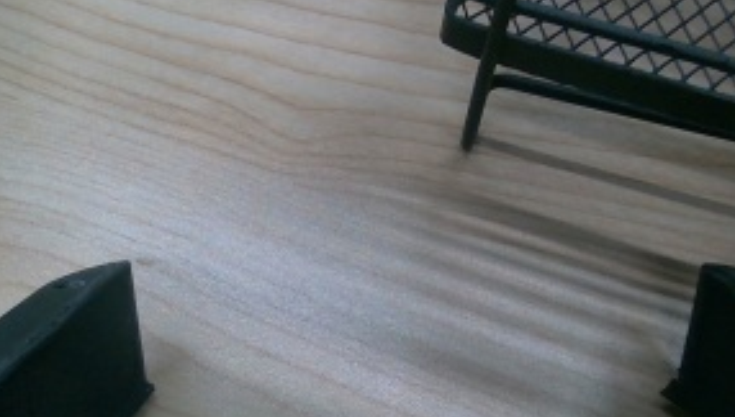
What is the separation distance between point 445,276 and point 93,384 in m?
0.062

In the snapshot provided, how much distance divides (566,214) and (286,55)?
7.3 centimetres

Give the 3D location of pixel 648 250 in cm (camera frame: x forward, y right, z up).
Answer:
(10.7, 5.4, -0.8)

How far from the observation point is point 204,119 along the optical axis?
123mm

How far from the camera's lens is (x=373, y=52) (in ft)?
0.439

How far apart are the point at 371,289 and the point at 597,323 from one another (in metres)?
0.041

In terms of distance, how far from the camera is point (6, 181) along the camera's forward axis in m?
0.115

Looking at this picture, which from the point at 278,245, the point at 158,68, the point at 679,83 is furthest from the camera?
the point at 158,68

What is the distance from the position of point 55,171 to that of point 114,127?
0.015m

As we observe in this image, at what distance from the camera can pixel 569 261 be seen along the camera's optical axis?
4.18 inches

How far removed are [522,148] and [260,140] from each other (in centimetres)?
5.6

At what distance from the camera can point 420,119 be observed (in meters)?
0.123

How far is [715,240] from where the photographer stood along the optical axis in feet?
0.357

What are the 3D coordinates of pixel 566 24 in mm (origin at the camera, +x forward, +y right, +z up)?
(84, 29, 27)

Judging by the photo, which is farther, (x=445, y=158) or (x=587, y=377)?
(x=445, y=158)

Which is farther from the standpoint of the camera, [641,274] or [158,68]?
[158,68]

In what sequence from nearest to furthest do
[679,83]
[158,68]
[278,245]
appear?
[679,83] → [278,245] → [158,68]

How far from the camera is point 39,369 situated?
5.9cm

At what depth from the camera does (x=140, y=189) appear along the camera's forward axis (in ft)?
0.374

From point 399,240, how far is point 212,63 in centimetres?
6.3

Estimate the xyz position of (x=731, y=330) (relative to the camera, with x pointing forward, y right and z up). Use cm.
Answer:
(7.4, 4.9, -1.6)

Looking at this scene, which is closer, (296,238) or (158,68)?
(296,238)

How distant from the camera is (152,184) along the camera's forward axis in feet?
0.376
